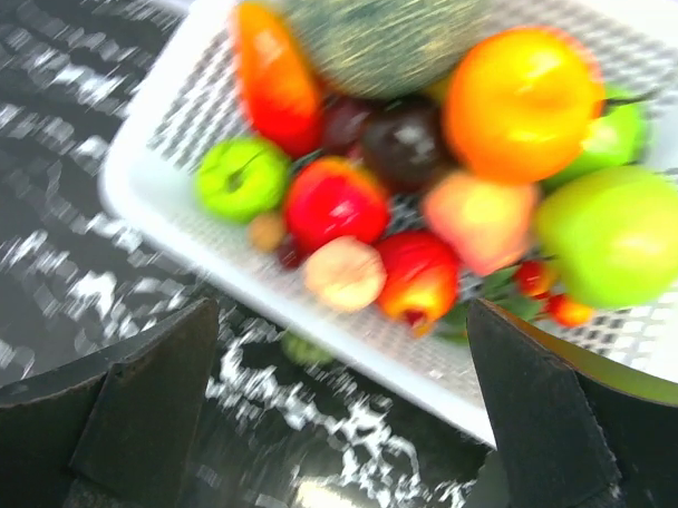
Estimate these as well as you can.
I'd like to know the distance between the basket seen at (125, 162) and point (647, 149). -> 35.9 centimeters
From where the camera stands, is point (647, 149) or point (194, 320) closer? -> Point (194, 320)
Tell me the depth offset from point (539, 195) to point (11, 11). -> 16.5 centimeters
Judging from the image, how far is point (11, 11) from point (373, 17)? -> 42.8 centimeters
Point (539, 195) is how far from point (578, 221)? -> 4.8 centimeters
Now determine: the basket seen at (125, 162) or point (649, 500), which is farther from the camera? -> The basket seen at (125, 162)
